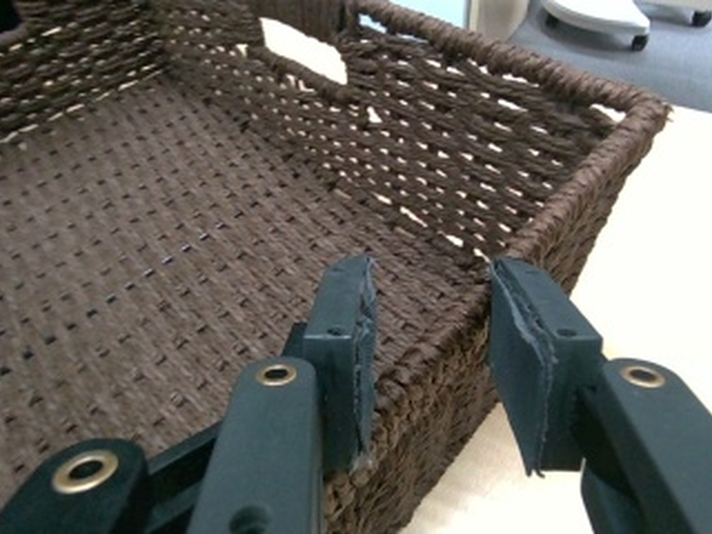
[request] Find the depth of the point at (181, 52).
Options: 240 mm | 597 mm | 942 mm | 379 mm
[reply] 379 mm
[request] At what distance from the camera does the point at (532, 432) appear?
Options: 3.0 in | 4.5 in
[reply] 3.0 in
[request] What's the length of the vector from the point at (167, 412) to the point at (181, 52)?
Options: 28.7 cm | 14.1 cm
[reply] 28.7 cm
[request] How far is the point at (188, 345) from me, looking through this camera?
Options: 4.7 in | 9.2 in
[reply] 9.2 in
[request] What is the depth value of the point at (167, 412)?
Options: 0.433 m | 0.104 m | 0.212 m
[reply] 0.212 m
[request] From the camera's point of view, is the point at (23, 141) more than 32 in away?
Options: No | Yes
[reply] No
